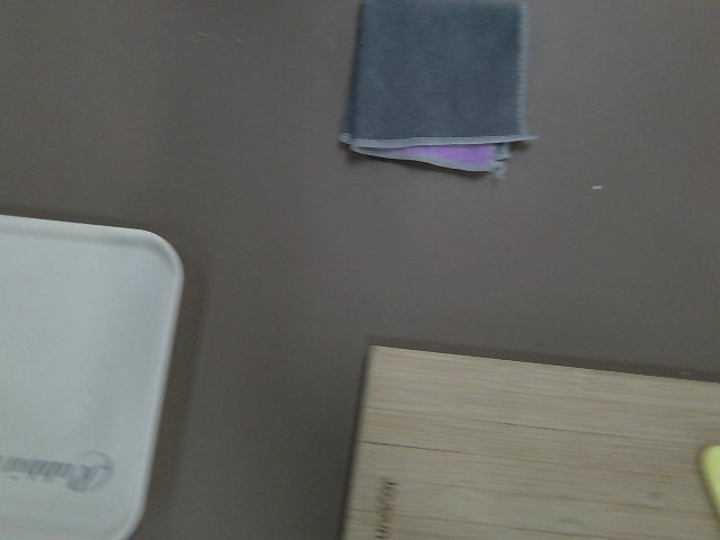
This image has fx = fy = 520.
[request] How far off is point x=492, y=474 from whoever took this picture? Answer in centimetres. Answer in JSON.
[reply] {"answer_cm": 35.0}
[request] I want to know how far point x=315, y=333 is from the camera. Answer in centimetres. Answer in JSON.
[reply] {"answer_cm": 37.1}
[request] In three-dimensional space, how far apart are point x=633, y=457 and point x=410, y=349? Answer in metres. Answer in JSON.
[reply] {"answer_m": 0.168}
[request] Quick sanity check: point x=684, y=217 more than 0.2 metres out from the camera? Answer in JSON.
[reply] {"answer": true}
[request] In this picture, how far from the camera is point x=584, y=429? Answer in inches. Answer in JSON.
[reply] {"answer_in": 14.0}
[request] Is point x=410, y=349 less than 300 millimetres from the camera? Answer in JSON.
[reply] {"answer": false}
